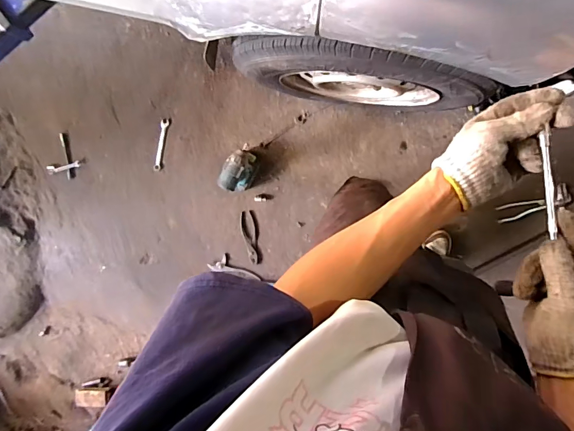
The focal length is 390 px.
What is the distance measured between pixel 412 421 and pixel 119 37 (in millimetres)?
1674

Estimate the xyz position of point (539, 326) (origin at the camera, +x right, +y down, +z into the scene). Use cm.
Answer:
(25.1, 10.9, 39.0)

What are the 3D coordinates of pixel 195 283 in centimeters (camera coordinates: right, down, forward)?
(-8.3, 6.1, 36.1)

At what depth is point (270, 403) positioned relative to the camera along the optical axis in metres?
0.23

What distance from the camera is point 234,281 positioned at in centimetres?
35.9

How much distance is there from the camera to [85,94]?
5.213ft

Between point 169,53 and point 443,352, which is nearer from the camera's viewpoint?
point 443,352

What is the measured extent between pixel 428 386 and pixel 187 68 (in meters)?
1.43

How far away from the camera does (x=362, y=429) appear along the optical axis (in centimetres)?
23.5

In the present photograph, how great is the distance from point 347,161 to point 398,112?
0.824 feet

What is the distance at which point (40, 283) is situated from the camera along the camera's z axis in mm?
1785

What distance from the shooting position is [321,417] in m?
0.25

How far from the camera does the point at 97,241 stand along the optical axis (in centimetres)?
165.4

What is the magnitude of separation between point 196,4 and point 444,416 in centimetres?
61.6

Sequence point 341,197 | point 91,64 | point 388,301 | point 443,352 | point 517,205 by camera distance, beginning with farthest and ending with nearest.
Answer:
1. point 91,64
2. point 517,205
3. point 341,197
4. point 388,301
5. point 443,352

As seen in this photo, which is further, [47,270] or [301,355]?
[47,270]

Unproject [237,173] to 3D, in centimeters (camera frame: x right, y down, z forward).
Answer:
(-15.2, -13.0, 120.5)

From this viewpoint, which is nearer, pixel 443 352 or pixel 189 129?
pixel 443 352

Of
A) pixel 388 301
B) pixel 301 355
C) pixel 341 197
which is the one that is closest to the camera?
pixel 301 355

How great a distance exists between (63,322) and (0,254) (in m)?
0.40

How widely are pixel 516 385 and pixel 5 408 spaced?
228.1 centimetres

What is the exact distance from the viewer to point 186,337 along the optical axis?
11.51 inches

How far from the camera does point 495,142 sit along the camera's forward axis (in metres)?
0.40
